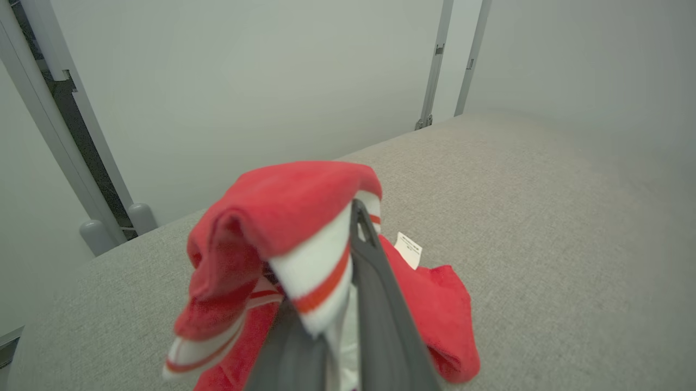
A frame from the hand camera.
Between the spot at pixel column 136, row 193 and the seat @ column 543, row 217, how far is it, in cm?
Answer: 69.7 centimetres
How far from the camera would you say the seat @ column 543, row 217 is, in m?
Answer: 0.323 metres
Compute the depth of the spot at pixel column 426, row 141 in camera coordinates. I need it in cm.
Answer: 52.9 centimetres
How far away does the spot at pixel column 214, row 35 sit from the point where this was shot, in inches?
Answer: 19.4 inches
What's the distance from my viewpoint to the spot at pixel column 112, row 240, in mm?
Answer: 520 millimetres
